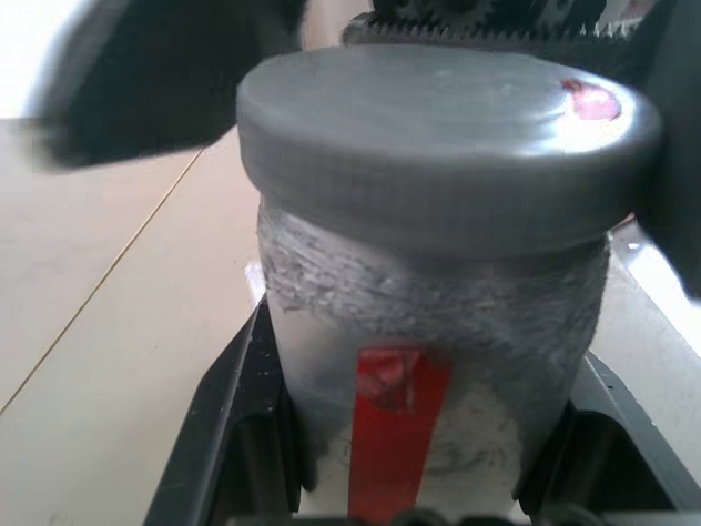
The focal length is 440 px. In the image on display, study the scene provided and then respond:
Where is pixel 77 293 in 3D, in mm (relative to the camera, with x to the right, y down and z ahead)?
(-200, 22, 317)

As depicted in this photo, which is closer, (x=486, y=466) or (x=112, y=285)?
(x=486, y=466)

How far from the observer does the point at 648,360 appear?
244 mm

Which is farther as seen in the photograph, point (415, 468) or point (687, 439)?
point (687, 439)

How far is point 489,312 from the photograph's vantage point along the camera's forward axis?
0.180ft

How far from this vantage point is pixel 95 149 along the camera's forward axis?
0.068m

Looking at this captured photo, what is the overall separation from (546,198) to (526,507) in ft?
0.168

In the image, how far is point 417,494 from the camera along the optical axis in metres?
0.062

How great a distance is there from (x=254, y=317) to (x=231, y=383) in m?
0.015

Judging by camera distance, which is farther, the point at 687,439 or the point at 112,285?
the point at 112,285

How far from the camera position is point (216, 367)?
6.6 cm

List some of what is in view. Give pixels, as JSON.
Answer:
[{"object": "lid", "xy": [447, 145]}, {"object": "jar", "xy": [429, 428]}]

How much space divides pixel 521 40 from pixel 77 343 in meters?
0.302

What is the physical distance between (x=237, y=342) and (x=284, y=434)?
0.017 metres

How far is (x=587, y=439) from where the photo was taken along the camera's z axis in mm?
61

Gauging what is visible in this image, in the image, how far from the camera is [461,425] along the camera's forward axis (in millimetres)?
57

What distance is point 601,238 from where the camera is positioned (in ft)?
0.185

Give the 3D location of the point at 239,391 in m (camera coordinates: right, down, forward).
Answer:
(-0.016, 0.018, 0.062)
